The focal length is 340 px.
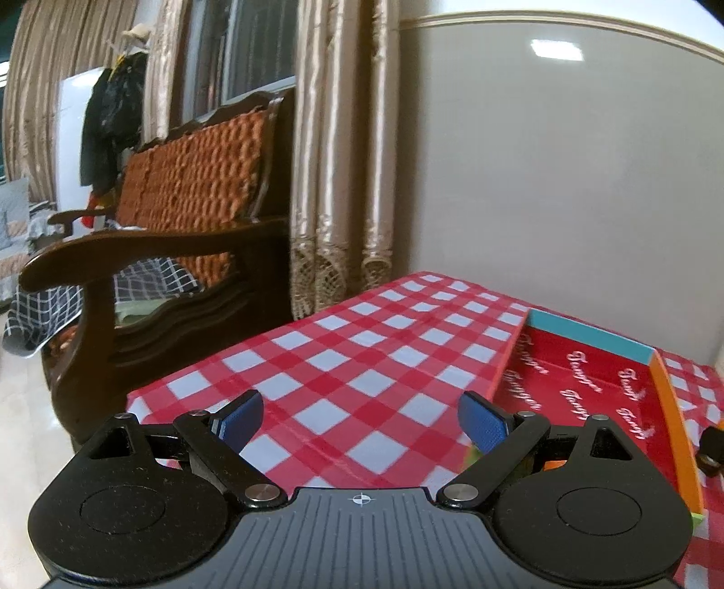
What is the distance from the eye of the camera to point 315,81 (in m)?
0.533

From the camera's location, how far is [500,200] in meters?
0.546

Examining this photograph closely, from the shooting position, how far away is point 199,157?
0.879m

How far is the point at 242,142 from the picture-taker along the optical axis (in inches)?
28.53

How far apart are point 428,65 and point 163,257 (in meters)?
0.628

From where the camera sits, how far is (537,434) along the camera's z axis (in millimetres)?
81

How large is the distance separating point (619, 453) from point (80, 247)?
620mm

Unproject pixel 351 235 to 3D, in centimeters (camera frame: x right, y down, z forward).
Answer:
(-2.0, -15.0, 64.4)

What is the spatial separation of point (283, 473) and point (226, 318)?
0.559 m

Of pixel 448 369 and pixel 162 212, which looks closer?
pixel 448 369

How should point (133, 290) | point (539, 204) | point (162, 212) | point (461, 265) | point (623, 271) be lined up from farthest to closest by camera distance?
point (162, 212) → point (133, 290) → point (461, 265) → point (539, 204) → point (623, 271)

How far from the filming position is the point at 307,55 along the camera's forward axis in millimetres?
534

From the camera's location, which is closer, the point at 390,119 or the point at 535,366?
the point at 535,366

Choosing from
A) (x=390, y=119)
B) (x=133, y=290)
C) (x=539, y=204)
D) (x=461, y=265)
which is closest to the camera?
(x=539, y=204)

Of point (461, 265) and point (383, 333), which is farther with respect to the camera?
point (461, 265)

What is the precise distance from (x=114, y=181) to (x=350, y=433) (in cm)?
221.2

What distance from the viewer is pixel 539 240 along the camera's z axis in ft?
1.710

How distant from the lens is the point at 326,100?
1.756 ft

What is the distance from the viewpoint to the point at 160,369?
58.0 centimetres

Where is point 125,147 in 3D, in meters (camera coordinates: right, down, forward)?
(-1.462, -1.024, 1.528)

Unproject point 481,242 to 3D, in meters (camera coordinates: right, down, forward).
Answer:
(0.223, -0.132, 0.593)

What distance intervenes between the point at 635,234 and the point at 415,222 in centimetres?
43.2

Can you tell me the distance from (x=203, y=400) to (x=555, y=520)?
0.900 feet
